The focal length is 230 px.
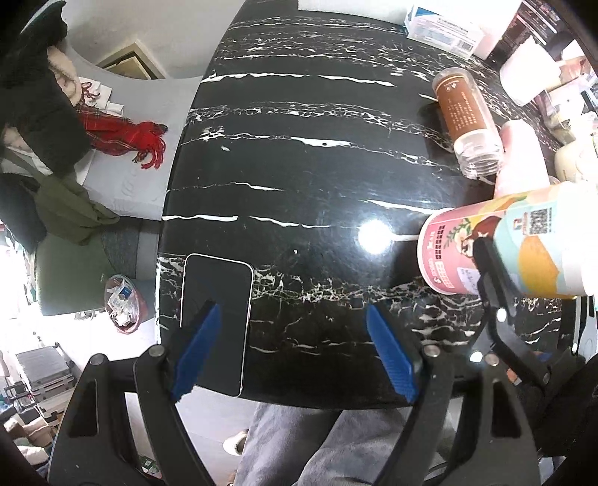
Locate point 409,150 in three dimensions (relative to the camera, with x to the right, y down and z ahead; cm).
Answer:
(12.0, -9.5, 21.0)

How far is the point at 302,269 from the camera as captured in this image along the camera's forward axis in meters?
0.208

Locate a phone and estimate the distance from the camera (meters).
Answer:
[228,298], 0.203 meters

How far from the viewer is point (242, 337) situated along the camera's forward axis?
0.201 metres

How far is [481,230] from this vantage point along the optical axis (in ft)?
0.378

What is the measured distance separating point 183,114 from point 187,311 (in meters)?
0.608

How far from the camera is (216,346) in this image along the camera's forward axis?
0.659 feet

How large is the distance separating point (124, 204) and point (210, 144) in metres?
0.508

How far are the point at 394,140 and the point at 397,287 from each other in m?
0.151

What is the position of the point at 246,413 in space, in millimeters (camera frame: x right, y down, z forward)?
(-254, 907, 928)

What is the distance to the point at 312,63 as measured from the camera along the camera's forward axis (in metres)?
0.226

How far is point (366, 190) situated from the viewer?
20.9cm

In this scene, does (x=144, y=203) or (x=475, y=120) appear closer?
(x=475, y=120)

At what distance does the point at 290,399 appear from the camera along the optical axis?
198mm

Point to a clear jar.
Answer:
(471, 123)

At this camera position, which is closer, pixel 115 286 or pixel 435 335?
pixel 435 335

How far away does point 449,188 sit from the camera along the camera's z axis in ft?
0.667

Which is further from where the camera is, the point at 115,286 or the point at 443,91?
the point at 115,286

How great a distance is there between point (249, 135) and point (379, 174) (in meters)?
0.140
